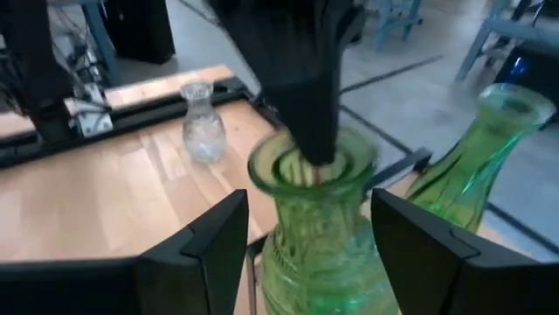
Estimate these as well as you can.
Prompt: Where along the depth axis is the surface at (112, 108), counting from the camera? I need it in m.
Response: 0.586

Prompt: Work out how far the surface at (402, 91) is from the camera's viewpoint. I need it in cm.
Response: 242.3

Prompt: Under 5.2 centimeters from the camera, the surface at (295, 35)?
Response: No.

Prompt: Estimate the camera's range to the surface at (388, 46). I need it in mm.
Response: 3136

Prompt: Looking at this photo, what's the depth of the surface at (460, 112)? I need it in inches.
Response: 87.8

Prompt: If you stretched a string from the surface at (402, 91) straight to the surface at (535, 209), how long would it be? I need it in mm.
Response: 1271

